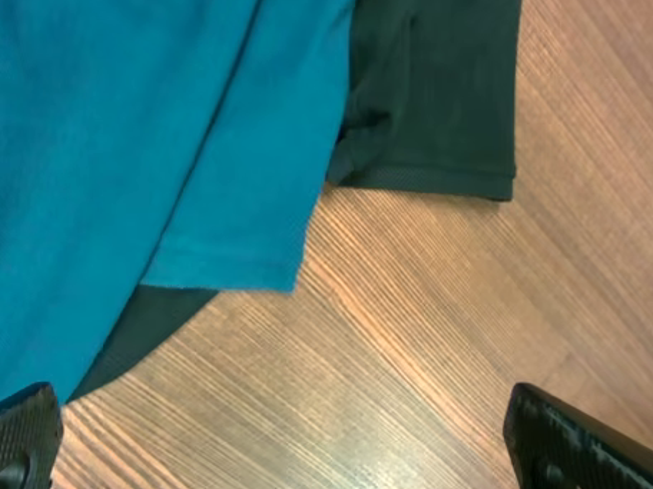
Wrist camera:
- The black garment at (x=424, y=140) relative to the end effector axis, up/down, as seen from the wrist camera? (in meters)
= 0.008 up
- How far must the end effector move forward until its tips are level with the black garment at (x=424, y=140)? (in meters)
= 0.195
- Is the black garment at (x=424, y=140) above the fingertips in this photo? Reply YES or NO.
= YES
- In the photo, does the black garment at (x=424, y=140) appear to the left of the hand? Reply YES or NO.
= NO
